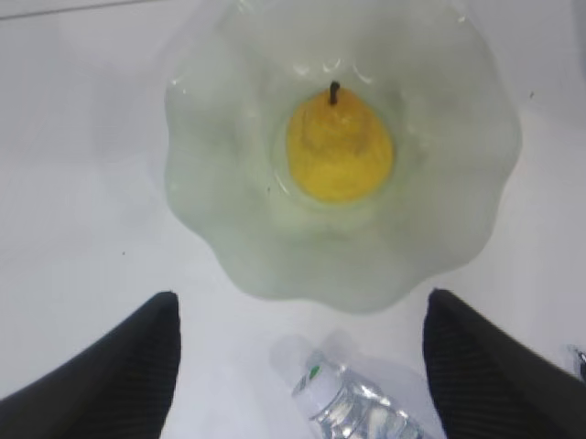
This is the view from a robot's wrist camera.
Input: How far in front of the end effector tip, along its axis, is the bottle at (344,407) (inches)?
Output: Around 5.6 inches forward.
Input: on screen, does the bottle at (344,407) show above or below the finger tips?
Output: The bottle at (344,407) appears below the finger tips in the 2D image.
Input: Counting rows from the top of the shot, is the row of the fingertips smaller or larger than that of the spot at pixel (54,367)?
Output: The row number is smaller for the fingertips.
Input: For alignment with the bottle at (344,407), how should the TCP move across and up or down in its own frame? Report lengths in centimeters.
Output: Move the gripper 3.3 centimeters right and 17.2 centimeters down.
